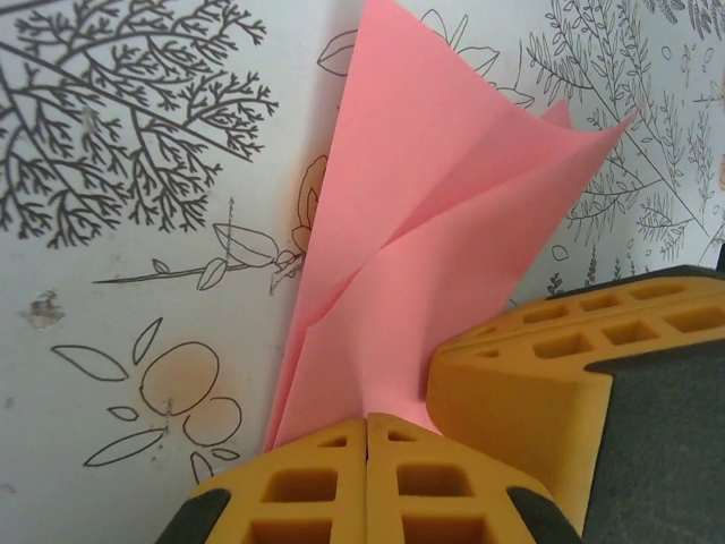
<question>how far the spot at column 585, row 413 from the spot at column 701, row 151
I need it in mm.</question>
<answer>175 mm</answer>
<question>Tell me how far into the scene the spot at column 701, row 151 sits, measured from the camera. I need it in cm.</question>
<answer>18.7 cm</answer>
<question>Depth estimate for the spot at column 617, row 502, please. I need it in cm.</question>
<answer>7.2 cm</answer>
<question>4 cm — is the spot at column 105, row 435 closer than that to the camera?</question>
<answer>no</answer>
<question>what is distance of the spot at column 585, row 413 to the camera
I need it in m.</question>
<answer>0.071 m</answer>
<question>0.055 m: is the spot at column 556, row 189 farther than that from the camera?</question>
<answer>yes</answer>
